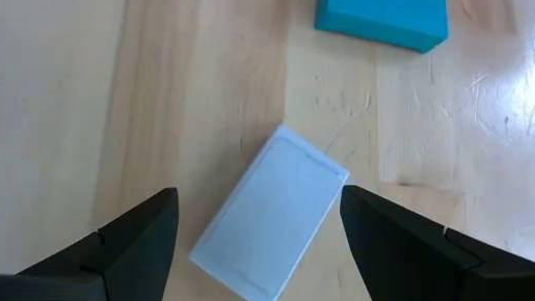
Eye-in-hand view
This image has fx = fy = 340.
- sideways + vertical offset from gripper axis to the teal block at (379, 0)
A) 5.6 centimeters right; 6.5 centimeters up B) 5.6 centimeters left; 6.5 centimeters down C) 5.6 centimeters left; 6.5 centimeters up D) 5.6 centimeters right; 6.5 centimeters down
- A)
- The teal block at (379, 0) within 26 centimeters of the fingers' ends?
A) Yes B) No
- A)
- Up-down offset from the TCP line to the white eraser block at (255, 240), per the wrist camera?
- 1.9 centimeters down
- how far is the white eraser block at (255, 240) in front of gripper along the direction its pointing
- 0.8 centimeters
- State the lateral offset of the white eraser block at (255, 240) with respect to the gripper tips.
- 0.4 centimeters left
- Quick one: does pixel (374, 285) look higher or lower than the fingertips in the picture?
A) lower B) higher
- A)
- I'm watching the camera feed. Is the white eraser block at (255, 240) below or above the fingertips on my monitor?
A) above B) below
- B)
